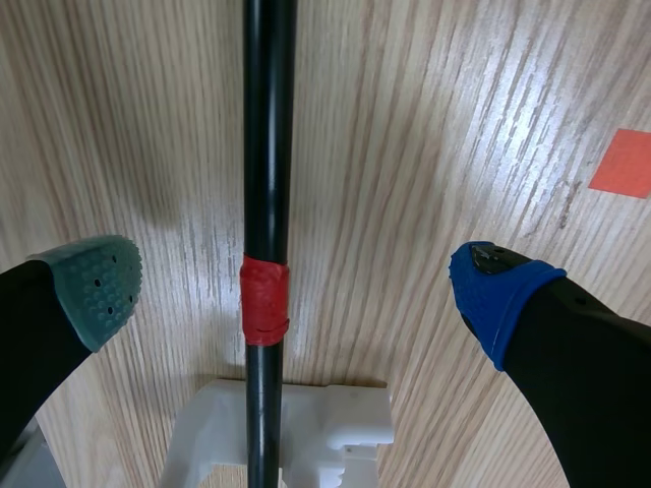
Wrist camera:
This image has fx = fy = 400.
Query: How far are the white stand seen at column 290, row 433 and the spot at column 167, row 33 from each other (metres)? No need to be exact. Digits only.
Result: 0.14
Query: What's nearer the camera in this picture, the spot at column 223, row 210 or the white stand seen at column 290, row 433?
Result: spot at column 223, row 210
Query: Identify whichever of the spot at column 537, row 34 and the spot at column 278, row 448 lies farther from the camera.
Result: spot at column 278, row 448
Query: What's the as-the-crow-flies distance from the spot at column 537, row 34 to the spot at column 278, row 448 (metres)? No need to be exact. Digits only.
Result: 0.15
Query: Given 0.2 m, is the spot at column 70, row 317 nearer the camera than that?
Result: yes
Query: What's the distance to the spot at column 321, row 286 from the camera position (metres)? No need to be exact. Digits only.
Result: 0.14
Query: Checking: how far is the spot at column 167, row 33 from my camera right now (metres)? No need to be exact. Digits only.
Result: 0.10
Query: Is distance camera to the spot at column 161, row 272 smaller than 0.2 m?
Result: yes
